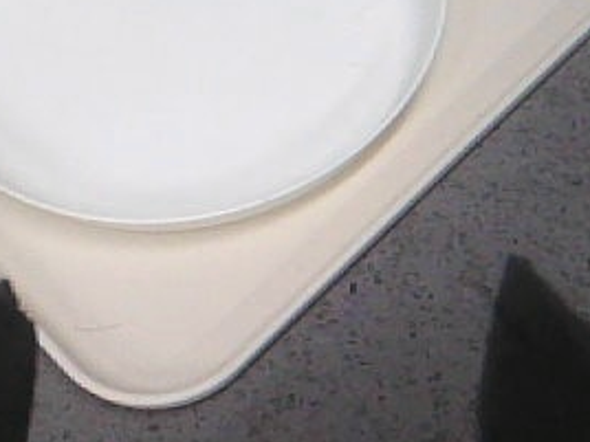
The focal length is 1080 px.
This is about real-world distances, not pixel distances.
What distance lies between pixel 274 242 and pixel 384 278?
1.39 inches

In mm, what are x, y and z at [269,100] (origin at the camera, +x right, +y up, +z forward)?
(-8, 40, 357)

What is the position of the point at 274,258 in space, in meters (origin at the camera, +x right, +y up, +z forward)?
(-0.006, -0.011, 0.331)

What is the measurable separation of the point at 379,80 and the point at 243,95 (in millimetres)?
46

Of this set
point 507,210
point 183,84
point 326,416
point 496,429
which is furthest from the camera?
point 183,84

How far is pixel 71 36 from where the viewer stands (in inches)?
14.82

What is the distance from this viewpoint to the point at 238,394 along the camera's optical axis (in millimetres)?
311

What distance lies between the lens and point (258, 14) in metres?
0.377

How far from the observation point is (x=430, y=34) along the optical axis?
0.357m

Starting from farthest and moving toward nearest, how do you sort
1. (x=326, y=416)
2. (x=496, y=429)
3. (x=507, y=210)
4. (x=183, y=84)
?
(x=183, y=84) > (x=507, y=210) > (x=326, y=416) > (x=496, y=429)

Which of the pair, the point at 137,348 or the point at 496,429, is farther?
the point at 137,348

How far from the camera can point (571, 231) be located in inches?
13.01

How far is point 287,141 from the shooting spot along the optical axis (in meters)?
0.348

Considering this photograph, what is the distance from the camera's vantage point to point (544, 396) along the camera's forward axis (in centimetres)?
10.8

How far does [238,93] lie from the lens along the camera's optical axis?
360mm

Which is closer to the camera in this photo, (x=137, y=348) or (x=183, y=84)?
(x=137, y=348)

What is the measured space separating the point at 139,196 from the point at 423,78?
9.8cm

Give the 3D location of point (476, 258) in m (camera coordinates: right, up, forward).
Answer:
(0.054, -0.011, 0.328)

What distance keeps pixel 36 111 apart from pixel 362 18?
0.382 feet

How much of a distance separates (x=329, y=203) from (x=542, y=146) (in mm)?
71

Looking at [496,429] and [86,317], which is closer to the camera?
[496,429]

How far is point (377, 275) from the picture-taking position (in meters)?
0.327

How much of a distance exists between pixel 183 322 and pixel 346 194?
2.55 inches
